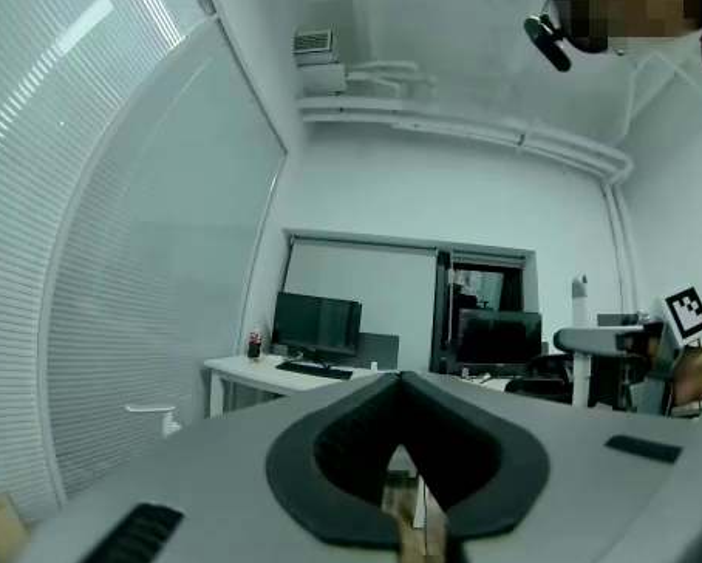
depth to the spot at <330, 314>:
1.53 m
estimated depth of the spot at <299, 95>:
1.64 m
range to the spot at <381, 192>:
1.82 m
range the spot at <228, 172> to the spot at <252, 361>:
1.10 m
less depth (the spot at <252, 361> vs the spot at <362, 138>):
the spot at <252, 361>
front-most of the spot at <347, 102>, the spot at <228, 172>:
the spot at <228, 172>
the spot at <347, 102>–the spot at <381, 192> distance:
0.79 m
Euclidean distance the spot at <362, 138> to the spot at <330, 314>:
1.63 m
